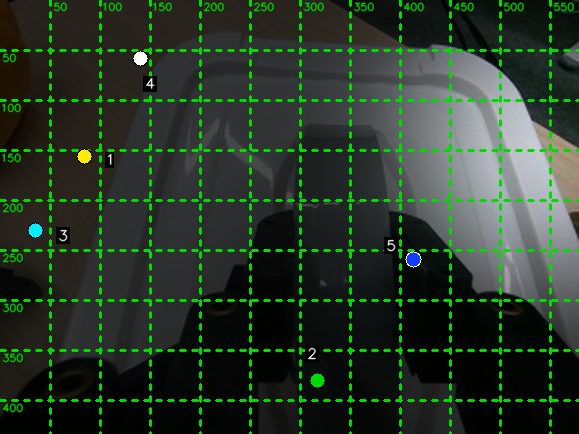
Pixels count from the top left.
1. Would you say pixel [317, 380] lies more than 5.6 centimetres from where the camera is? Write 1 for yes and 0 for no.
1
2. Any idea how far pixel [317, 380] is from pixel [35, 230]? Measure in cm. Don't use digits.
twenty-six centimetres
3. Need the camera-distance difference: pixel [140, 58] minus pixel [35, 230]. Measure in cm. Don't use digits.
nine centimetres
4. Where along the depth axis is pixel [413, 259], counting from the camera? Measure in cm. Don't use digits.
eight centimetres
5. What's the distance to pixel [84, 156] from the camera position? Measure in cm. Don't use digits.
thirty-one centimetres
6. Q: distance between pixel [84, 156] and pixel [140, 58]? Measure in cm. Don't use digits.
twelve centimetres
